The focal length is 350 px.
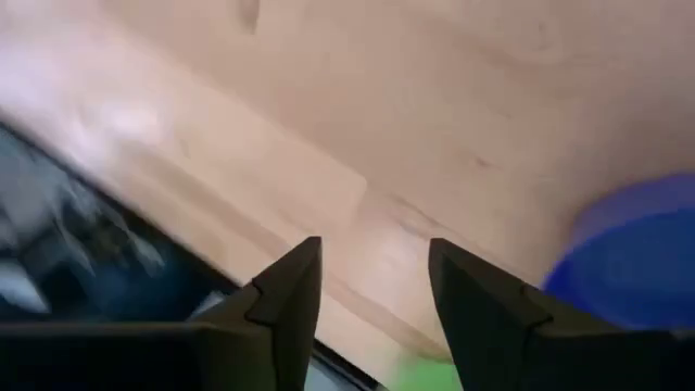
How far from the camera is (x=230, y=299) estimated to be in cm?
6.6

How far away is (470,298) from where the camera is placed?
0.078 meters

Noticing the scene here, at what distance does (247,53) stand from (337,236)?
13.4cm

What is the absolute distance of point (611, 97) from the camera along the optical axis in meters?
0.145

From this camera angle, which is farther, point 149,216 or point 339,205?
point 149,216

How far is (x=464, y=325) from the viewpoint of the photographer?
82 mm

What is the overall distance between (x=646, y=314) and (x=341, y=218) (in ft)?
0.583

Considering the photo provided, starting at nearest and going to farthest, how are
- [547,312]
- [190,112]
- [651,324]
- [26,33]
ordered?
[547,312] < [651,324] < [190,112] < [26,33]

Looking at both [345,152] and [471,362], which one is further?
[345,152]

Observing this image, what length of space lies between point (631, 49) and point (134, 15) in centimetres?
28.2

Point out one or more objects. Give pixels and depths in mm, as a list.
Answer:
- dark blue bowl (636, 255): 171 mm

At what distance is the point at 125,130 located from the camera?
0.304m

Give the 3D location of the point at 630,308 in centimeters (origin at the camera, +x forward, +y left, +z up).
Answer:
(18.5, -15.0, -6.0)

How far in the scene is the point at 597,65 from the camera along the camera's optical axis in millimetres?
142

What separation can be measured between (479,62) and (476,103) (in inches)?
0.75

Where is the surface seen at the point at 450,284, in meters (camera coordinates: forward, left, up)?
(0.089, -0.026, -0.022)

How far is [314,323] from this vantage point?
94mm

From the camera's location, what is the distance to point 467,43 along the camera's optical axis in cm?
15.9
